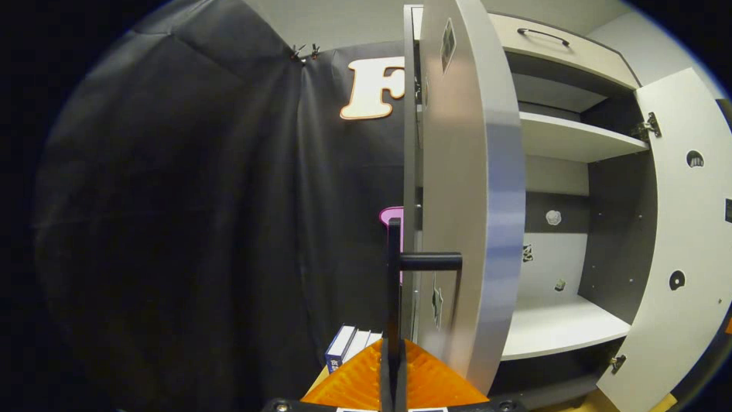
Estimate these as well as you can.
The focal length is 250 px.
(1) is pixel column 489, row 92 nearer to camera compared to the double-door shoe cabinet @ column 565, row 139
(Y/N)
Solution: Y
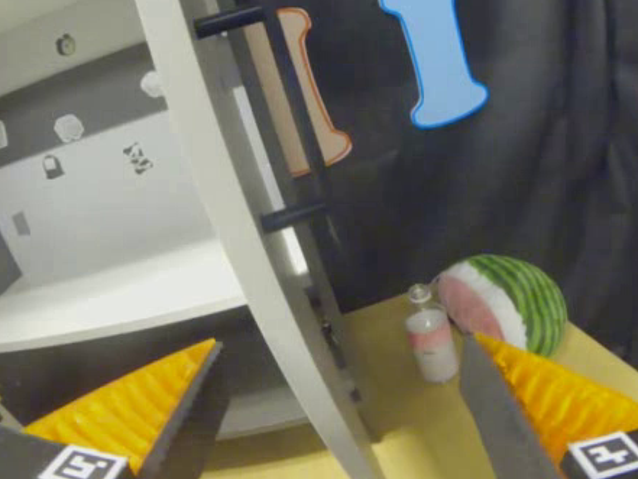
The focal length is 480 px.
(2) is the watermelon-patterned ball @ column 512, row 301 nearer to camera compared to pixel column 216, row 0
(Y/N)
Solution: N
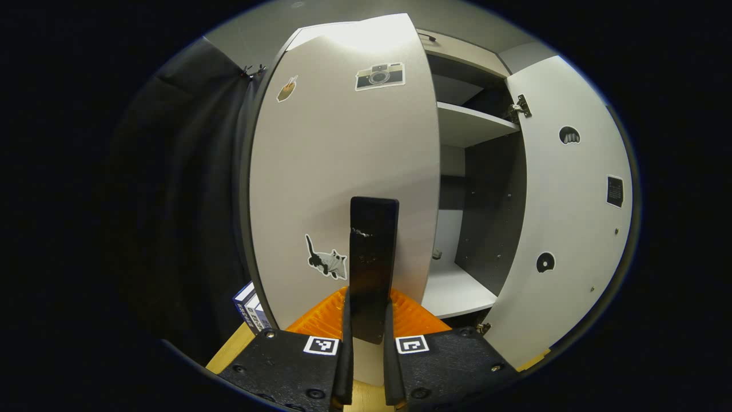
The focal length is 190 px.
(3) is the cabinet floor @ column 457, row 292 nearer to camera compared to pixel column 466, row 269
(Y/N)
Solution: Y
